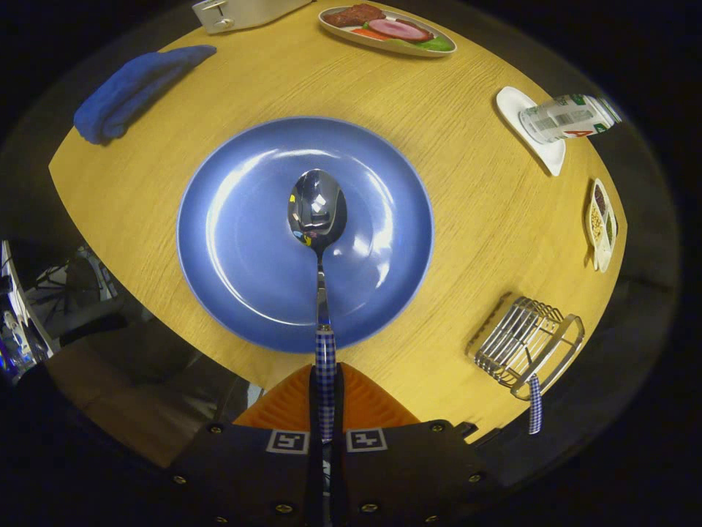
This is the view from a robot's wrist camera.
* **the blue plate at column 235, row 220 ↔ the spoon at column 318, row 220 distance (centimetres):** 7.7
* **depth to the blue plate at column 235, row 220 (centimetres):** 17.9
* **Distance (the surface at column 274, row 139, the surface at column 202, row 289) (centimetres):** 15.2
* **camera-nearest of the surface at column 263, row 364 and the spoon at column 318, row 220:** spoon at column 318, row 220
* **more remote of the surface at column 185, row 420 and the surface at column 274, row 139:** surface at column 185, row 420
* **the surface at column 479, row 412 depth (from camera) (centimetres):** 27.0
* **the surface at column 202, row 289 distance to camera (centimetres):** 16.7
* **camera depth of the surface at column 508, row 371 (centimetres):** 18.1
